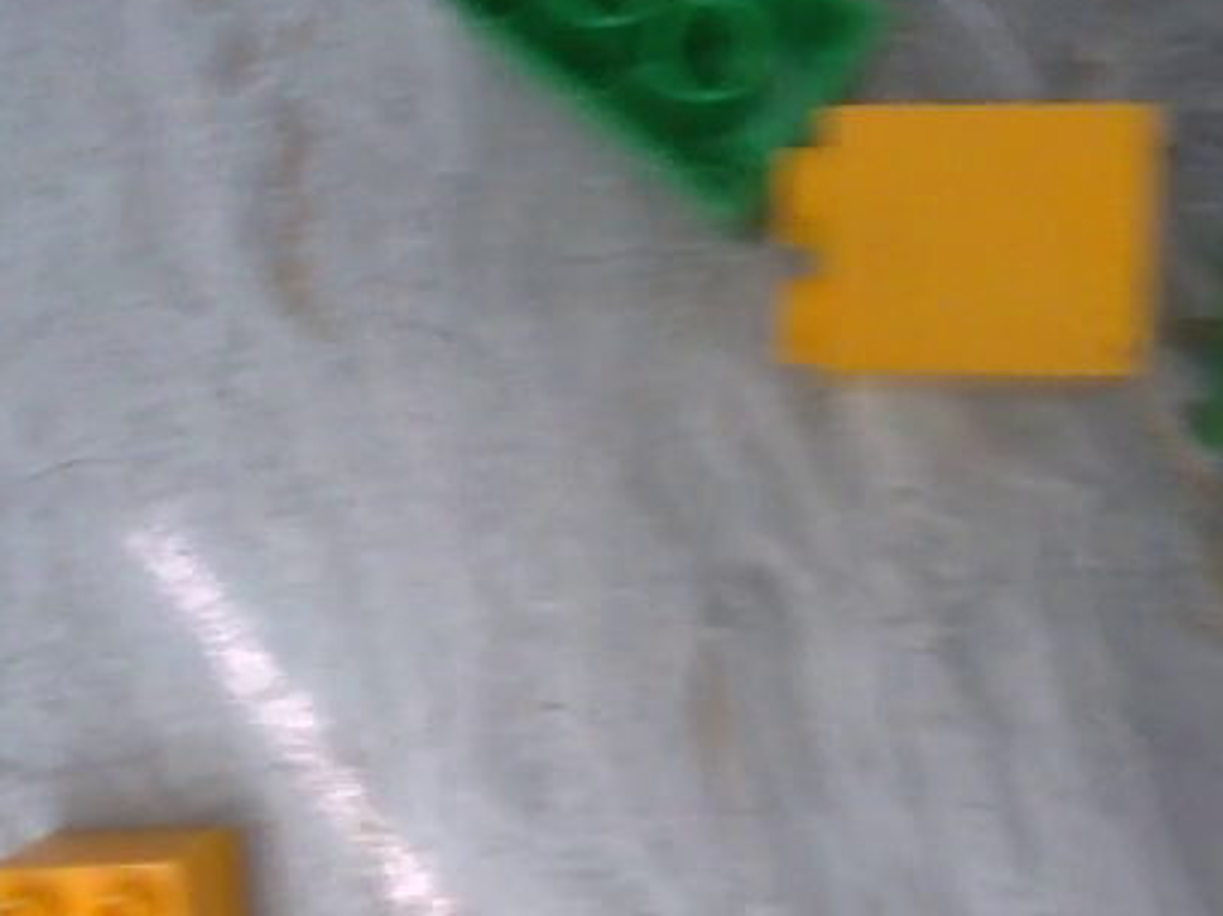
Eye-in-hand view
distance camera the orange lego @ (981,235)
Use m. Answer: 0.139 m
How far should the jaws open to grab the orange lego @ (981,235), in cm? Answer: 3.1 cm
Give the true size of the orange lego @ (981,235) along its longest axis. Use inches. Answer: 1.8 in
